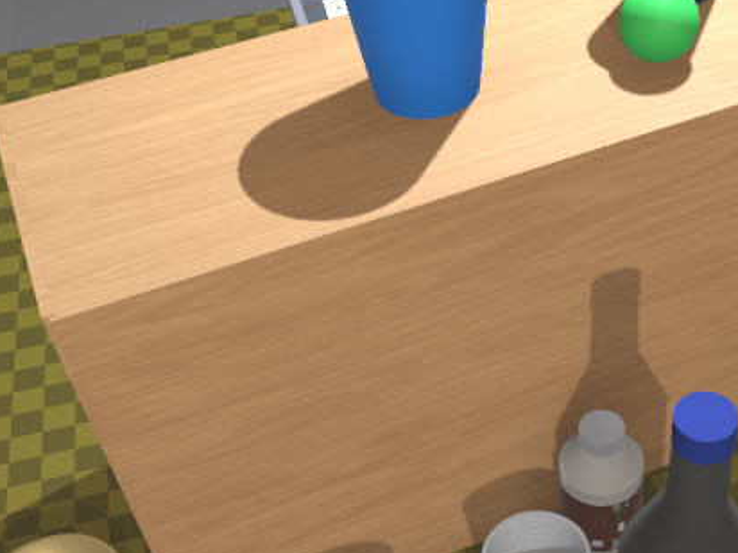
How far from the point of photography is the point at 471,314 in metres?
0.690

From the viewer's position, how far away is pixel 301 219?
0.627 m

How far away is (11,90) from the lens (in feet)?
4.406

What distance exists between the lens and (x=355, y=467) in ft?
2.435

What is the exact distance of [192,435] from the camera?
675mm

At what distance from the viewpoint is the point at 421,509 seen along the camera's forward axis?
0.794 meters

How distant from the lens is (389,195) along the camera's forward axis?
63.3 centimetres

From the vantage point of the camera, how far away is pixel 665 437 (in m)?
0.844

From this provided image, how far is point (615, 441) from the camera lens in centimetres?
74.7
